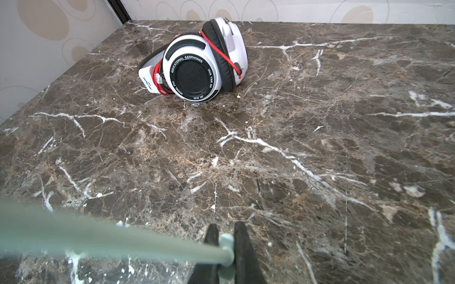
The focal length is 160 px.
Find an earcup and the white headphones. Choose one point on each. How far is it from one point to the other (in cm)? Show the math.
Earcup: pixel (211, 28), depth ~ 22.7 cm
White headphones: pixel (199, 64), depth ~ 23.2 cm
Difference across the image ~ 4.8 cm
Depth difference = 23.2 - 22.7 = 0.5 cm
Straight-line distance = sqrt(difference across the image**2 + depth difference**2) = sqrt(4.8**2 + 0.5**2) = 4.8 cm
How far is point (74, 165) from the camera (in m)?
0.28
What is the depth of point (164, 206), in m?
0.21
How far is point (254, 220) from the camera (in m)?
0.18
